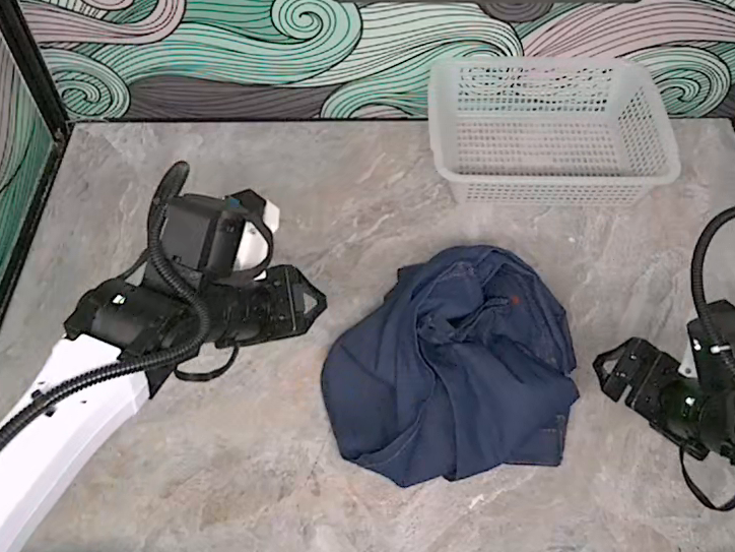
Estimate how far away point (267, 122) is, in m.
1.263
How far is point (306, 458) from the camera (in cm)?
88.0
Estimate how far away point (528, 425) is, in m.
0.847
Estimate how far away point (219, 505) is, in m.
0.843
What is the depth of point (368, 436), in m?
0.883
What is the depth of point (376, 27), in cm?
115.9
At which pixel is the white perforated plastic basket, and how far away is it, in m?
(506, 129), 1.239 m
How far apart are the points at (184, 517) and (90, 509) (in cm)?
10.8
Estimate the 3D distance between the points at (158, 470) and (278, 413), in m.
0.153
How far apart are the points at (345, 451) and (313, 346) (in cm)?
14.9
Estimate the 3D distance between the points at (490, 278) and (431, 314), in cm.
8.4
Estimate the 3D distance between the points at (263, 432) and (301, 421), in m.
0.047
